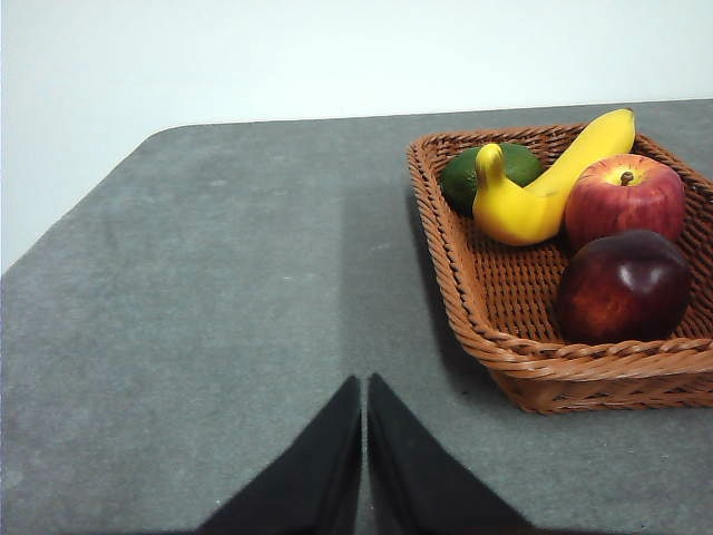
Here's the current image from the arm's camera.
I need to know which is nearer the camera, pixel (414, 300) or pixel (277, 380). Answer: pixel (277, 380)
